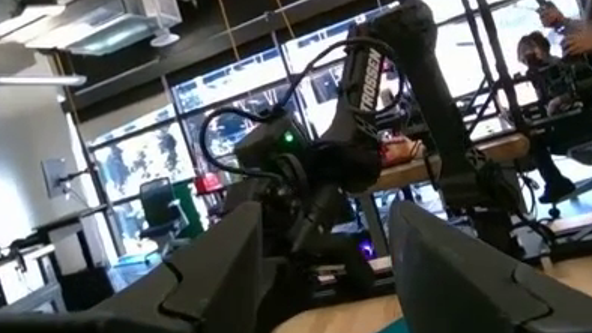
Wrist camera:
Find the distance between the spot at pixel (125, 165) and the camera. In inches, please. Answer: Its depth is about 200.9 in.
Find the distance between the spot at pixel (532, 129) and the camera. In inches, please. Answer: Its depth is about 78.2 in.
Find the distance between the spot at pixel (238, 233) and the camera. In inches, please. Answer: Its depth is about 3.5 in.
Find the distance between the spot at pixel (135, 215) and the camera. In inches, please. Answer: Its depth is about 198.6 in.
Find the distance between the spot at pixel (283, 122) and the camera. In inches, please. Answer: Its depth is about 19.3 in.
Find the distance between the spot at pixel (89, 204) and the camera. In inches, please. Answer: Its depth is about 191.6 in.
